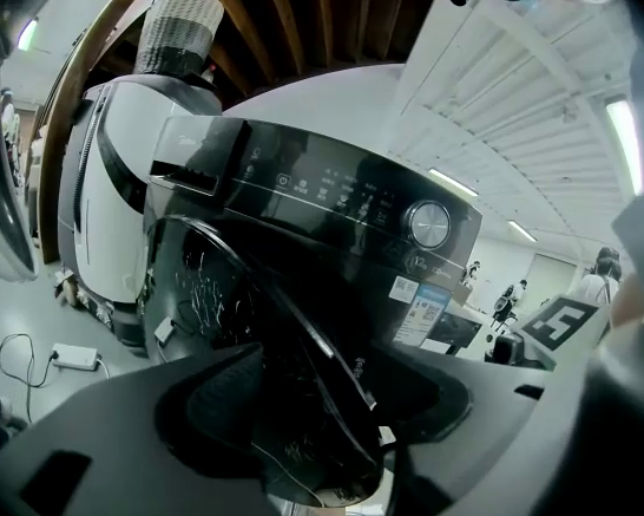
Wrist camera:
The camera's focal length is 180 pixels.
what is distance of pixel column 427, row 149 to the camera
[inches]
about 107.2 in
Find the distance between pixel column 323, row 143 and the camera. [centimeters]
about 20.6 cm
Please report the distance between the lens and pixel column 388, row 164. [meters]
about 0.208 m
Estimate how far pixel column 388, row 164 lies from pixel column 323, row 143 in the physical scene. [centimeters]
about 8.8 cm
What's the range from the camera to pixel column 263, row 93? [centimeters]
about 129.6 cm
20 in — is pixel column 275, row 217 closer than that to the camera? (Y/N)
Y
